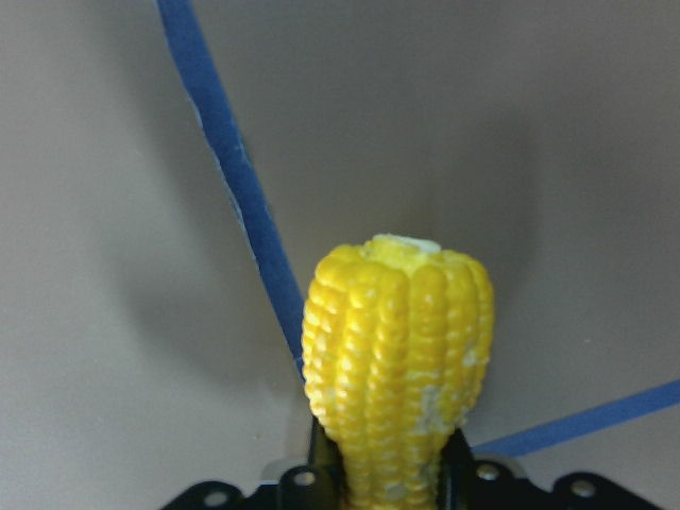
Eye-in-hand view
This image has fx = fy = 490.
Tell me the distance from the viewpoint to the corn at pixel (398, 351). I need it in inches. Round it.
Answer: 5 in.
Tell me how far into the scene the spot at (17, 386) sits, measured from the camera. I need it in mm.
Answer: 170 mm or so.
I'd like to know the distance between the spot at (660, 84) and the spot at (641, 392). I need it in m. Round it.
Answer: Around 0.11 m, point to point.
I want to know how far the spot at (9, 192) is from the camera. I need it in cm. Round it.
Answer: It's 15 cm away.
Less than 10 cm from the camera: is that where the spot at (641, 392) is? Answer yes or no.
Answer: no
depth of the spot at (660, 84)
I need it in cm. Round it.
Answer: 16 cm or so.
